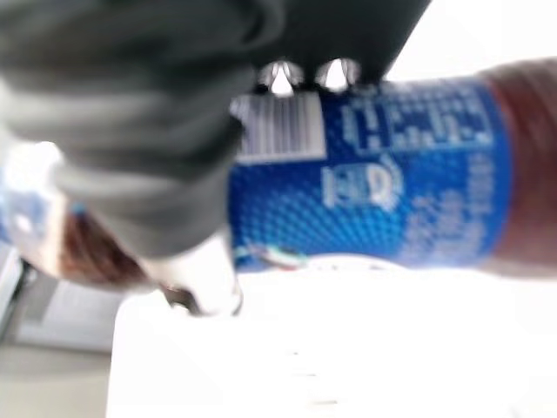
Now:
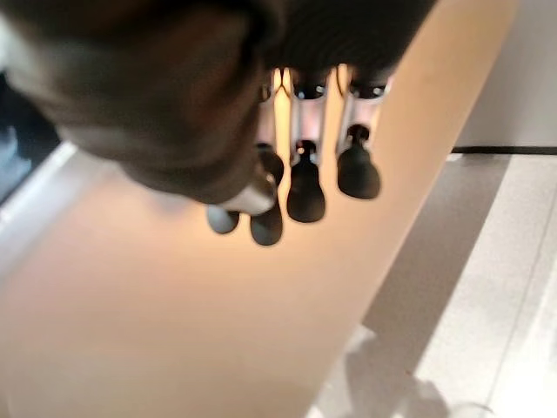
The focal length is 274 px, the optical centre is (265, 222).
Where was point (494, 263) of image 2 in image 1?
out of view
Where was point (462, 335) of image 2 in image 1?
out of view
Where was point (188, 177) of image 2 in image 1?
on the gripper
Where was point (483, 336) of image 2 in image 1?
out of view
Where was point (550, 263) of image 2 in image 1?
out of view
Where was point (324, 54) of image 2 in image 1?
on the gripper
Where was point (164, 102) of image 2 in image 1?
on the gripper
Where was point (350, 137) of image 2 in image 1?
moved
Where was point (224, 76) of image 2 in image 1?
on the gripper
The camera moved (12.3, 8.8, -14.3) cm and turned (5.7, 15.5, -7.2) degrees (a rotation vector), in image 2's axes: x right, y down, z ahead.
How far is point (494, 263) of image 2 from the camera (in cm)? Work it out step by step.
Match in image 1: out of view, so can't triangulate
Estimated depth ≈ 61.6 cm
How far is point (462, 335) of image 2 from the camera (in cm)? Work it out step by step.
Match in image 1: out of view, so can't triangulate
Estimated depth ≈ 57.5 cm
